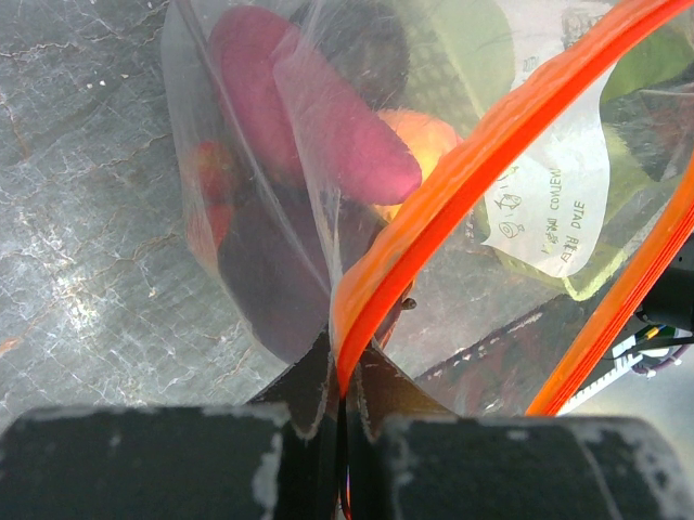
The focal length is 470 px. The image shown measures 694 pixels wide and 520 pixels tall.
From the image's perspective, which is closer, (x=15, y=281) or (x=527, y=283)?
(x=15, y=281)

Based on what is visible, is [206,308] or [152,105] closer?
[152,105]

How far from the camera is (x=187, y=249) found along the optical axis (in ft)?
1.029

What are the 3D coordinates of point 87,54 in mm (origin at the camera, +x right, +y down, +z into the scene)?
(-151, -120, 272)

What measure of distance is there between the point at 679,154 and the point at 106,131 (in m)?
0.388

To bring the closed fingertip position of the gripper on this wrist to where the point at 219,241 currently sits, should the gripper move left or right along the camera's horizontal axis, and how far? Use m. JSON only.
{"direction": "left", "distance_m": 0.086}

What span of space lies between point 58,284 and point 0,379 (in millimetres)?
66

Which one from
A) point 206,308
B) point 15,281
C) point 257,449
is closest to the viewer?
point 257,449

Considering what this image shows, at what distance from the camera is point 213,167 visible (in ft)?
1.018

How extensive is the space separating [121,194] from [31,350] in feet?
0.361

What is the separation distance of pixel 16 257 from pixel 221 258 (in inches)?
4.66

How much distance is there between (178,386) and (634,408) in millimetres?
519

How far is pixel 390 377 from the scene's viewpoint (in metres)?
0.093

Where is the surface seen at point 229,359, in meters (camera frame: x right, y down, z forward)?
(-0.085, 0.072, 0.339)

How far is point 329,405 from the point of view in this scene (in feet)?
0.261

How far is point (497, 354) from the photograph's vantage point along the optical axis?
0.444 meters

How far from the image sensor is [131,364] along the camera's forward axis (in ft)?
1.022

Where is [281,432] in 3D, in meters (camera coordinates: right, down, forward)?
(-0.005, 0.013, 0.037)

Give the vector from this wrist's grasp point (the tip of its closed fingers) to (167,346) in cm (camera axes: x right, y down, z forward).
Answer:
(-12.2, 4.0, 17.0)

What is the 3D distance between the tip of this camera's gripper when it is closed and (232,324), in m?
0.205

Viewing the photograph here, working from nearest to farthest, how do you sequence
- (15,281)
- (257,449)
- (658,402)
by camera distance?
(257,449)
(15,281)
(658,402)

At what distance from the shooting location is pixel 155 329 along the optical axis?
0.314 m

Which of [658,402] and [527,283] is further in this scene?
[658,402]

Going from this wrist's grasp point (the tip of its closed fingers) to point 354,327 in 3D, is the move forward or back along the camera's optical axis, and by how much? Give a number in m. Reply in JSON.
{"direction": "back", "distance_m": 0.040}

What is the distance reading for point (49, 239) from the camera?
0.280m

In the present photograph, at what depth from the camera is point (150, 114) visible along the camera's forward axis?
0.291 m

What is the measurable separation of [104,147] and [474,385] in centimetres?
36.0
